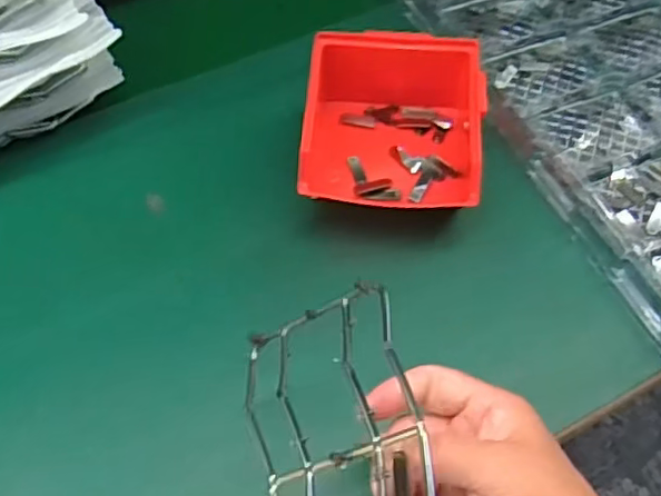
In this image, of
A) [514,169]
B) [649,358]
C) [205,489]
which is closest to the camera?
[205,489]

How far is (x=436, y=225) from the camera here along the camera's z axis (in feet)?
1.64

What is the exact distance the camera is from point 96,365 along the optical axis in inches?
17.22

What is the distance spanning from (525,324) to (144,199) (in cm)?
28.4

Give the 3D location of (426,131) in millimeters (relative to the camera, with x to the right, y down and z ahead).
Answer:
(76, -92, 539)

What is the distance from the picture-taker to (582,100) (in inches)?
21.42

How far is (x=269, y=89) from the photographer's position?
0.58 meters

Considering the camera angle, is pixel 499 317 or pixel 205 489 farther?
pixel 499 317

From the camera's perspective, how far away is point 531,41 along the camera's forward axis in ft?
1.91

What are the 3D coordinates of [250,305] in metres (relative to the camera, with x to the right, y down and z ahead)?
(-0.053, 0.039, 0.458)

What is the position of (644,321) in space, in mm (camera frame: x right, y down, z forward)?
(207, 49, 450)

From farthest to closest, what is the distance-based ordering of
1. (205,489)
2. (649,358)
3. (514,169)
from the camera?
(514,169), (649,358), (205,489)

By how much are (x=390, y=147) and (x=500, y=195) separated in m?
0.09

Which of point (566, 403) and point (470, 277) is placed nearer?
point (566, 403)

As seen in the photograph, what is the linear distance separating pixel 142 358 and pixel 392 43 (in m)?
0.29

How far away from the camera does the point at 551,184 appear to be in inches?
19.80

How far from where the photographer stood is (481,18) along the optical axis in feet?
1.99

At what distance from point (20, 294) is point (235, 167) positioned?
175 mm

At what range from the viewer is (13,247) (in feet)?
1.56

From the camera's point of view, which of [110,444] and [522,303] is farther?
[522,303]

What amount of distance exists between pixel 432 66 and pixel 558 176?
0.12m

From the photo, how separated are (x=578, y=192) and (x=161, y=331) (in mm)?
310

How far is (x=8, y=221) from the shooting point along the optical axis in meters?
0.49
